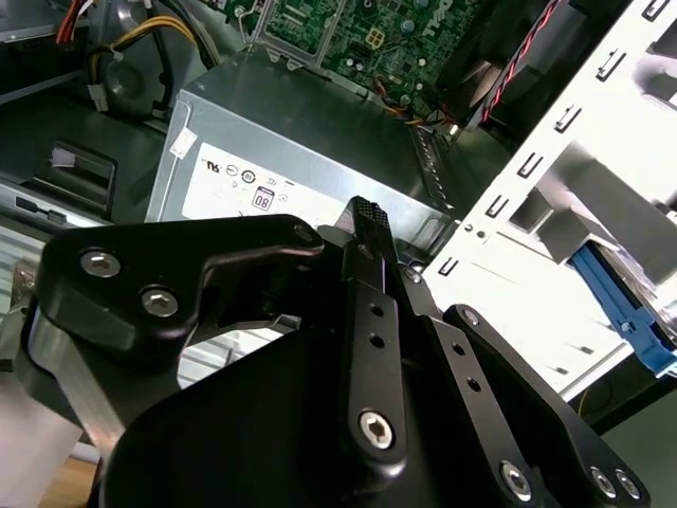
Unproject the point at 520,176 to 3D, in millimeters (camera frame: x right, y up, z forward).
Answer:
(78, 32, 177)

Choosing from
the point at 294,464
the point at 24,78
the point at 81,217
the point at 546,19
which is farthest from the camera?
the point at 24,78

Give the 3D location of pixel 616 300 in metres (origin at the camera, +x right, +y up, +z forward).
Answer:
(0.201, -0.034, 0.298)

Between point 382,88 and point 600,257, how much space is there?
216 millimetres

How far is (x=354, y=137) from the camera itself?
233 millimetres

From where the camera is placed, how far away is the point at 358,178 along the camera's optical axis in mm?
198

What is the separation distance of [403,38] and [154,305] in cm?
27.7

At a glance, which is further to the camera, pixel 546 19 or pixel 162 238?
pixel 546 19

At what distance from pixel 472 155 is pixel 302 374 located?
21.1cm

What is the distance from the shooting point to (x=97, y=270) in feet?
0.234

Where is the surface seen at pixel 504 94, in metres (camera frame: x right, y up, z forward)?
(0.070, 0.066, 0.175)

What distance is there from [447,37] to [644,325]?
0.232 meters

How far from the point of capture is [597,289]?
31.6cm

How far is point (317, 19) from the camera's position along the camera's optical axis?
0.278 meters

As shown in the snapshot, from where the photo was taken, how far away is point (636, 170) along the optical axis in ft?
1.132

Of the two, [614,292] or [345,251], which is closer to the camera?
[345,251]

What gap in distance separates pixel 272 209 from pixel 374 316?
130mm

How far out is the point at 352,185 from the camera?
200mm

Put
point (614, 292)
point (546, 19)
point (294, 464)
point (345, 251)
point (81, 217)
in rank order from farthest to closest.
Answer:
point (614, 292)
point (81, 217)
point (546, 19)
point (345, 251)
point (294, 464)

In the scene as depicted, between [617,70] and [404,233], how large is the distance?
0.108m

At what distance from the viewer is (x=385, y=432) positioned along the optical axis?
0.210 feet

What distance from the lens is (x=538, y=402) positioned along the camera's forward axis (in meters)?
0.092

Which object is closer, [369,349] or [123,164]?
[369,349]
